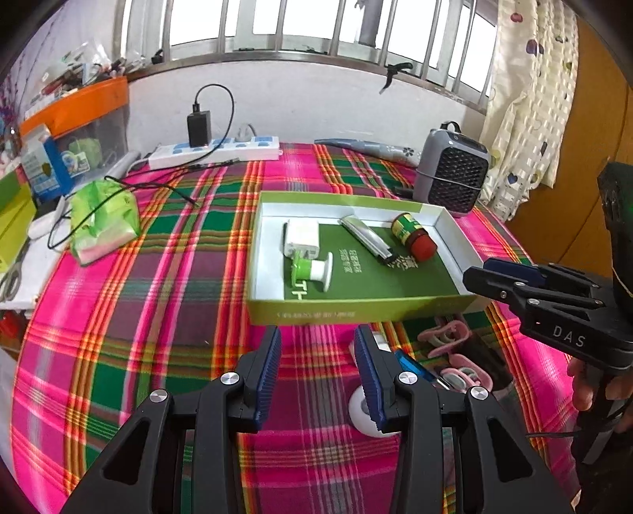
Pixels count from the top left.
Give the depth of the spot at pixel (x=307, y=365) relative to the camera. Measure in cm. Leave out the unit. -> 16.9
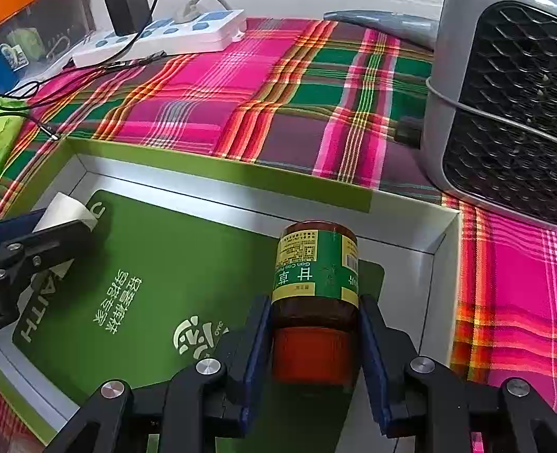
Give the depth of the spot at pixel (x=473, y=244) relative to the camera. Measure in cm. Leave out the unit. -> 14.2
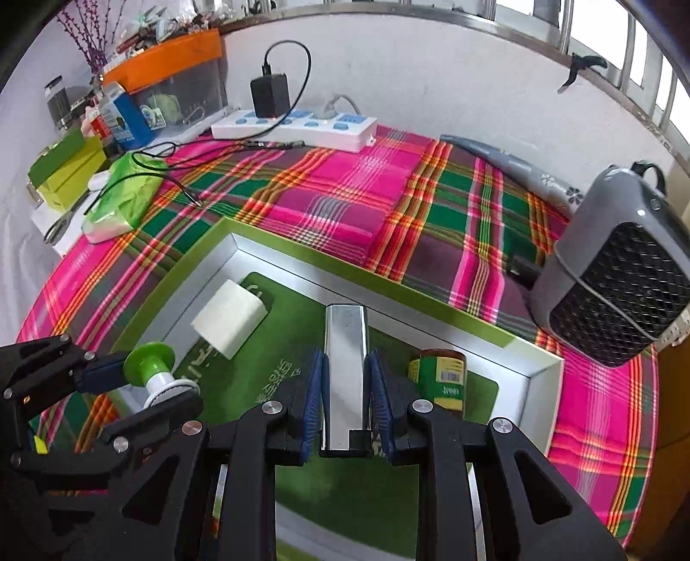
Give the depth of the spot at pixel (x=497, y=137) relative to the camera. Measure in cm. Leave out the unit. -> 36.0
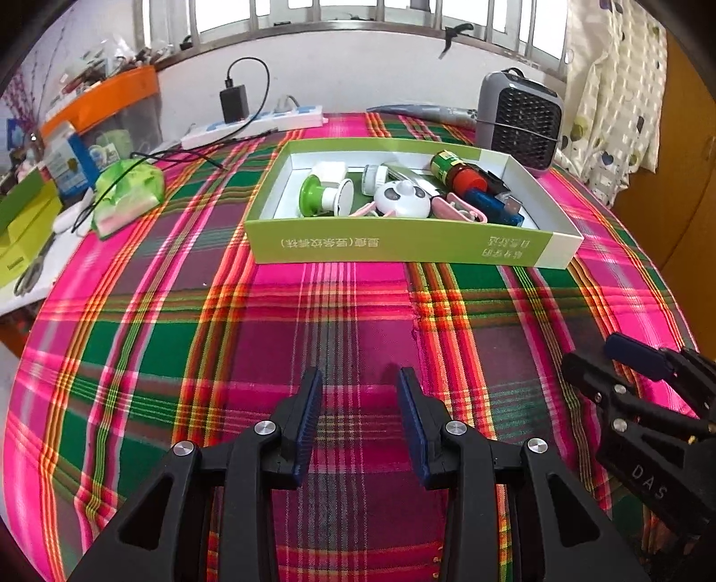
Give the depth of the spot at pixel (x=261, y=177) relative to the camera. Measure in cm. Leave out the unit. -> 25.7
